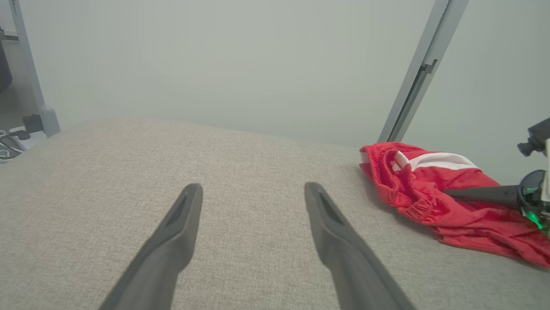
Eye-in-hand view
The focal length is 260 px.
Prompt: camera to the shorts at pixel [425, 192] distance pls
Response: 28.0 centimeters

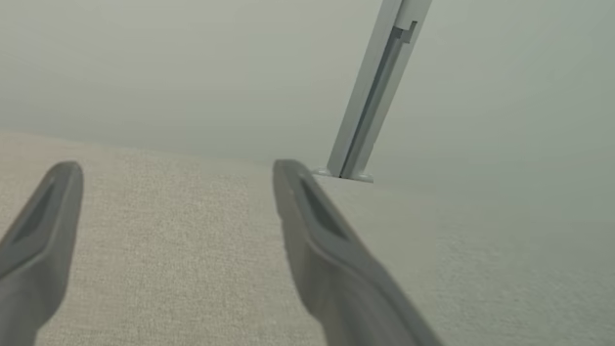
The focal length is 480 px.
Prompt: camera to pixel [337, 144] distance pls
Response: 81.1 centimeters

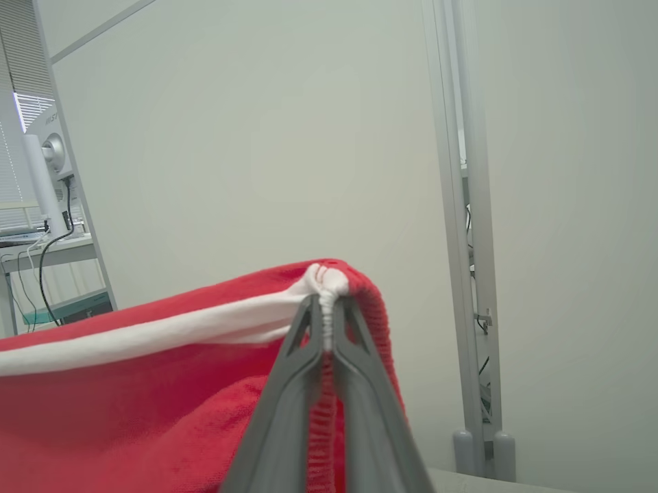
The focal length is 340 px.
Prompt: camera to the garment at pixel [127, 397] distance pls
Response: 14.2 centimeters

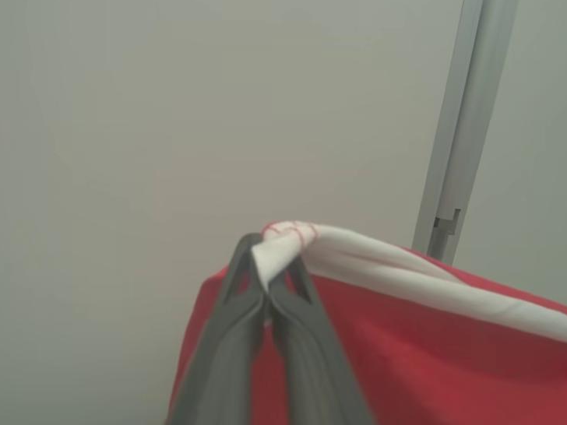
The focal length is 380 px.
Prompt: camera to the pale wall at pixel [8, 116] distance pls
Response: 26.5 centimeters

